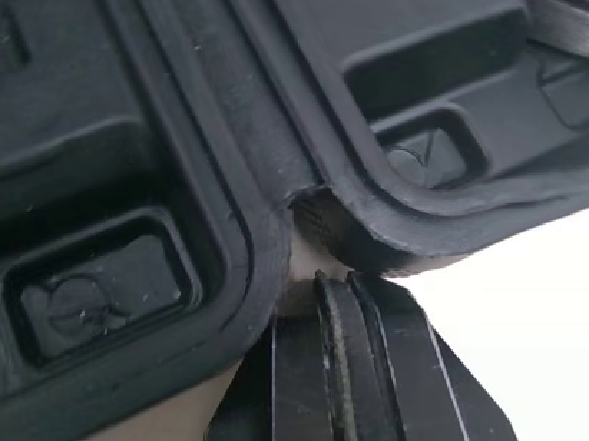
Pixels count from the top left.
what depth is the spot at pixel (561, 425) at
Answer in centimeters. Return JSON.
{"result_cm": 9.9}

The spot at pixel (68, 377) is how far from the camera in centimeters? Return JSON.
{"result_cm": 6.9}

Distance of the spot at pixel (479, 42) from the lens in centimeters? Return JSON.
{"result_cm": 10.2}

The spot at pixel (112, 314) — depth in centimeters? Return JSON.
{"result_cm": 8.4}

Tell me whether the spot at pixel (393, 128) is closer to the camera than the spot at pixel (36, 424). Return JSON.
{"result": false}

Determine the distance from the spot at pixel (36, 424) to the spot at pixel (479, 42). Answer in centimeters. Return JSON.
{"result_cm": 9.3}

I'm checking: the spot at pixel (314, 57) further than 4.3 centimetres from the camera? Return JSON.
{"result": true}

